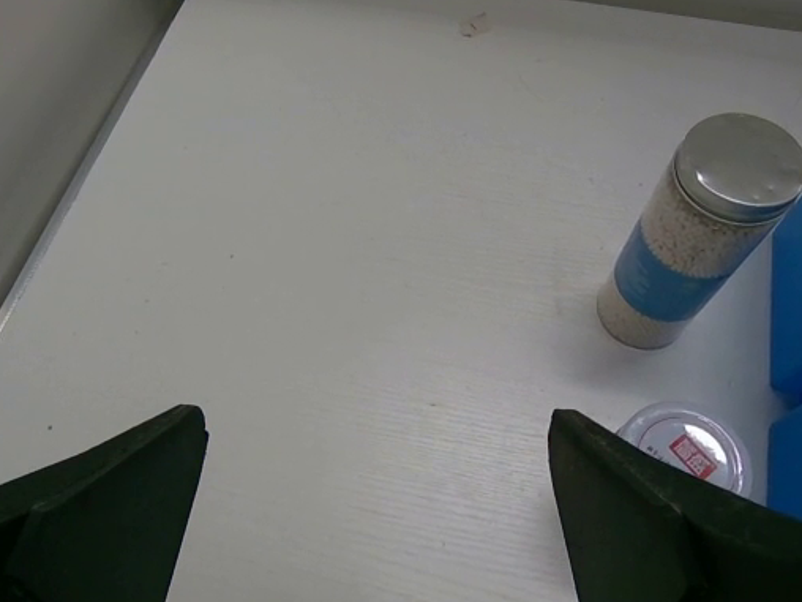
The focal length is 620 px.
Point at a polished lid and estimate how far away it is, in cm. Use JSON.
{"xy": [739, 165], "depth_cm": 28.4}
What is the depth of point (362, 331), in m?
0.421
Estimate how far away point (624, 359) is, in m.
0.407
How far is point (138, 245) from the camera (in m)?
0.456
